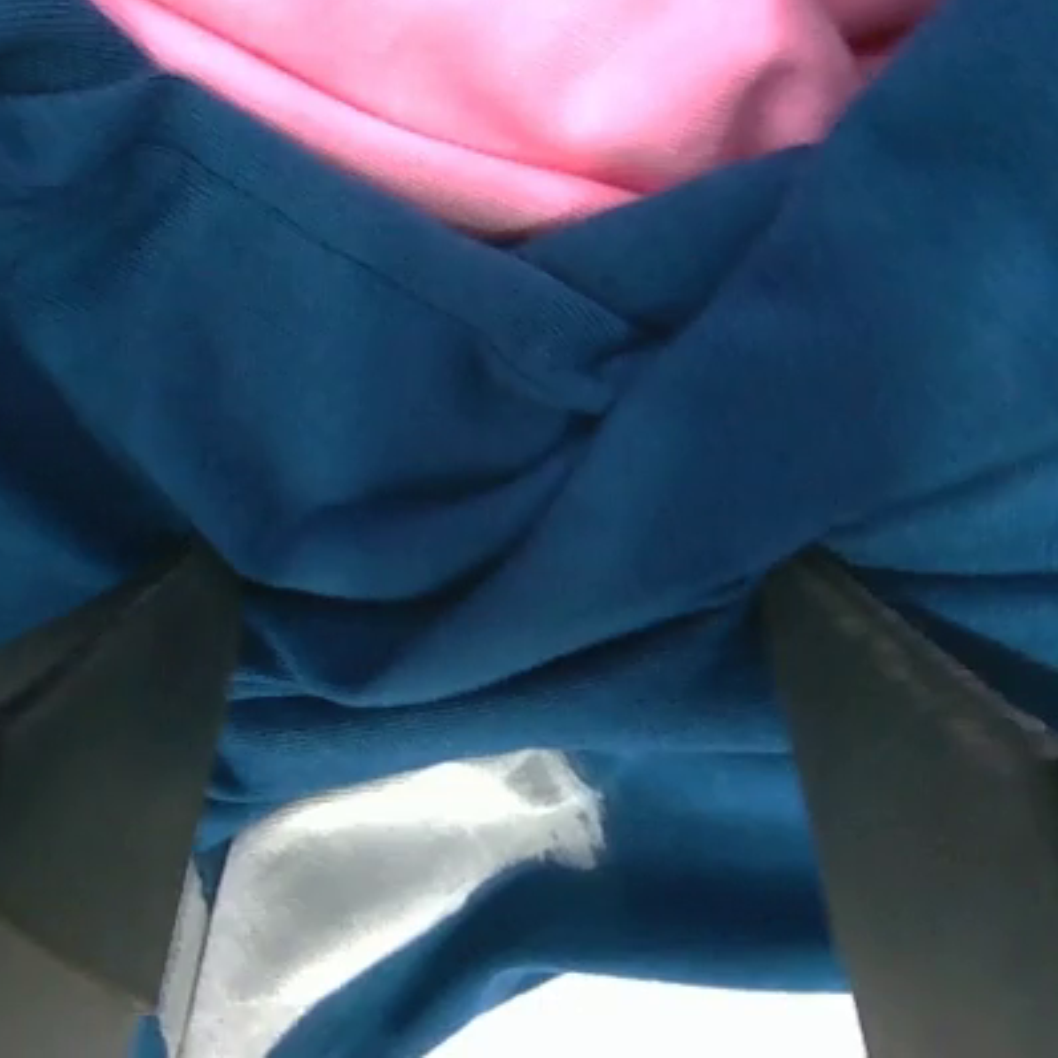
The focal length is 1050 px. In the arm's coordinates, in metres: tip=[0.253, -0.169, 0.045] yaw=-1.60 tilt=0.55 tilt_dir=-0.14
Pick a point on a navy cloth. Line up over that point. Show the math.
Navy cloth: pixel (1, 315)
Going straight down, the gripper lands at: (500, 562)
Gap right in the picture: about -0.052 m
Gap up in the picture: about 0.043 m
Picture right, in the arm's axes = (cos(yaw), sin(yaw)) = (cos(-1.60), sin(-1.60)) = (-0.029, -1.000)
Picture up, in the arm's axes = (-sin(yaw), cos(yaw)) = (1.000, -0.029)
Move = gap right * picture right + gap up * picture up = -0.052 * (-0.029, -1.000) + 0.043 * (1.000, -0.029) = (0.045, 0.051) m
Goal = tip + move = (0.253, -0.169) + (0.045, 0.051) = (0.298, -0.118) m
Distance to move = sqrt(0.045^2 + 0.051^2) = 0.068 m
Lined up before moving (within 0.02 m)? 0.068 >= 0.02, so no
